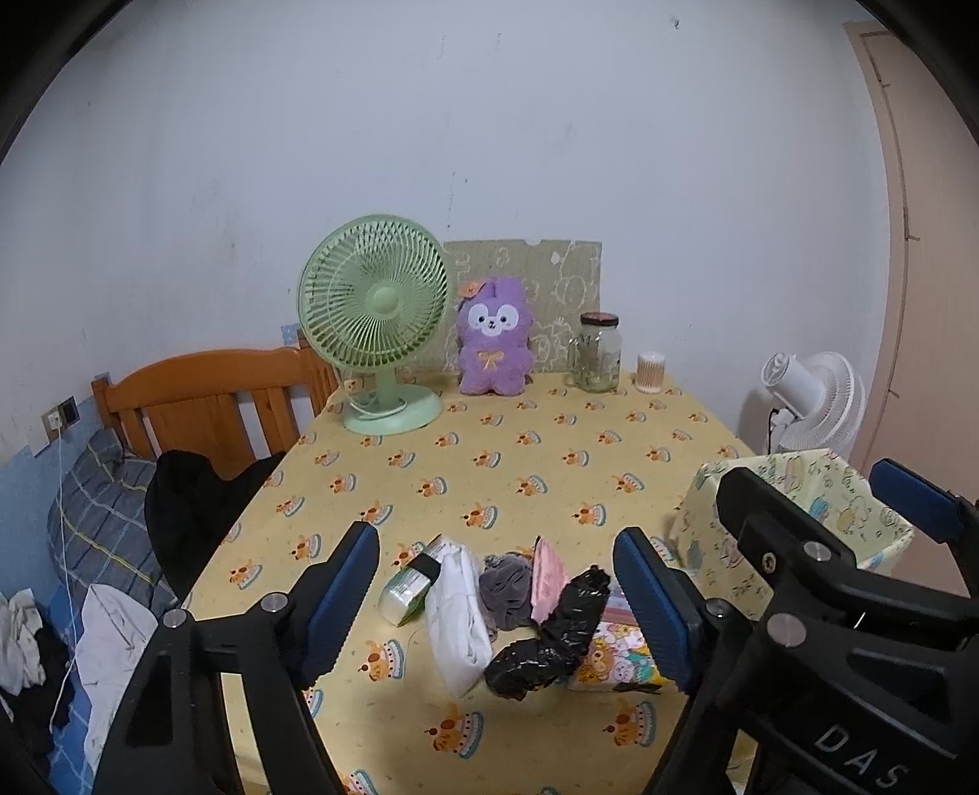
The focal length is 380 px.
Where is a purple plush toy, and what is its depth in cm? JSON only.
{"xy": [494, 321], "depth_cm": 66.0}
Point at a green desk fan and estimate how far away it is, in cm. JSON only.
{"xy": [375, 282], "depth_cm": 44.1}
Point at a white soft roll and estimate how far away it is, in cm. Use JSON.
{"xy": [457, 627], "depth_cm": 20.6}
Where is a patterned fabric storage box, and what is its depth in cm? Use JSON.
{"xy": [811, 476], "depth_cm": 29.3}
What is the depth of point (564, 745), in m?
0.176
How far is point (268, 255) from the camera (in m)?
0.644
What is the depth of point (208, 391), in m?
0.741
